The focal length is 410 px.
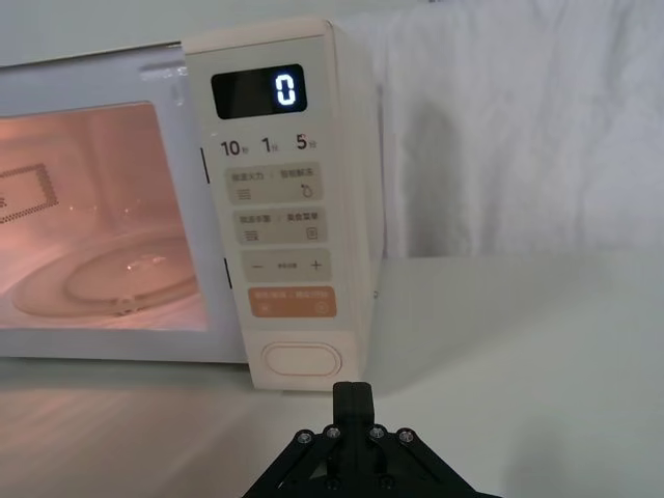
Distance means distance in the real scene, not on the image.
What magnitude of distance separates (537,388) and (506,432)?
5.2 cm

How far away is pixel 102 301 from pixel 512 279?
427 mm

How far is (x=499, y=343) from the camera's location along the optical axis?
0.350 meters

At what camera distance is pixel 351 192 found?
0.259 m

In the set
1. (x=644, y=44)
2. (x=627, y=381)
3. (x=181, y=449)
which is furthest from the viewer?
(x=644, y=44)

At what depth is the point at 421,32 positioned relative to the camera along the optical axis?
508 millimetres

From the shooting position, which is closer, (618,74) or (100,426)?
(100,426)

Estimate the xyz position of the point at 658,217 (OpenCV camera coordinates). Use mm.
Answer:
(432, -45, 534)

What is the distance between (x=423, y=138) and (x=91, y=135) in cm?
46.0

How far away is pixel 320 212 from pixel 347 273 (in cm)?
4.3

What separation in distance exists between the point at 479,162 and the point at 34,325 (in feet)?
1.757

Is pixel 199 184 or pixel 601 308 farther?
pixel 601 308

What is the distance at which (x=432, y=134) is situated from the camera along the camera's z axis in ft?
1.799

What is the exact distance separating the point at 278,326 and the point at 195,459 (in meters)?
0.101

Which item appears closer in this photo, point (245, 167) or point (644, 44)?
point (245, 167)

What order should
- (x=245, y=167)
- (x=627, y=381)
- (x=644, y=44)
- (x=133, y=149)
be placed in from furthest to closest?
(x=133, y=149)
(x=644, y=44)
(x=627, y=381)
(x=245, y=167)

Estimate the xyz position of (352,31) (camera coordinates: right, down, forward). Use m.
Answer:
(0.027, -0.283, 0.522)

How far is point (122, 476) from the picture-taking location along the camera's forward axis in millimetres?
259

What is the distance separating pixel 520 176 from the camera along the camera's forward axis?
0.548 metres

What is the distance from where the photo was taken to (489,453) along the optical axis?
25.0 centimetres

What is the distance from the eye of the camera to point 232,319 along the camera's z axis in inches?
11.89

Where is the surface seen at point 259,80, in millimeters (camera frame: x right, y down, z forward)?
(-38, -92, 219)

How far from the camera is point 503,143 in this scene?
537 millimetres
